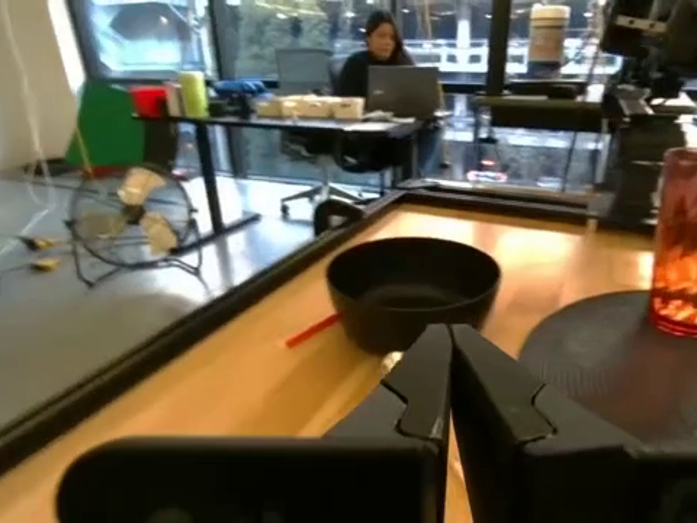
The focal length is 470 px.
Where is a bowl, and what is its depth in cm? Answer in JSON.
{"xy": [410, 284], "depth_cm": 49.5}
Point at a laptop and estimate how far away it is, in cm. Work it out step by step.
Position in the image: (404, 89)
Opposite edges: (368, 92), (439, 92)
Span in the image = 439 - 368 = 71 px
Physical span ≈ 35.5 cm
Depth = focal length × physical span / span in the image = 470 × 35.5 / 71 = 235.0 cm
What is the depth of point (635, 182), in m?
0.656
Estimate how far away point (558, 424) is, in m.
0.061
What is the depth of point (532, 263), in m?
0.591
